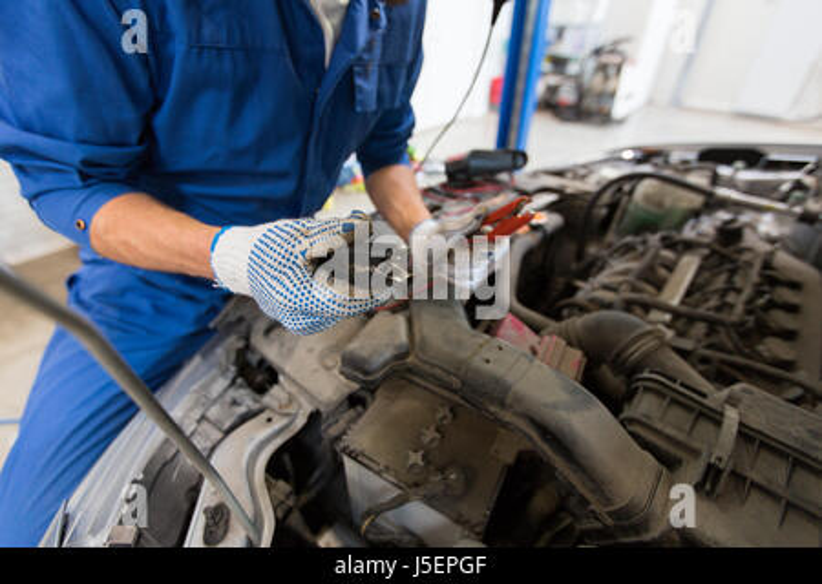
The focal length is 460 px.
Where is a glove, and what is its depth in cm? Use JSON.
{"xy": [287, 271], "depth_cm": 46.1}
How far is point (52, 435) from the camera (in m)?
0.660
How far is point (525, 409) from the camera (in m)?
0.482
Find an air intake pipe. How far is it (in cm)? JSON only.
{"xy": [528, 411], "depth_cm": 48.0}
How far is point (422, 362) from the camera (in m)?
0.542
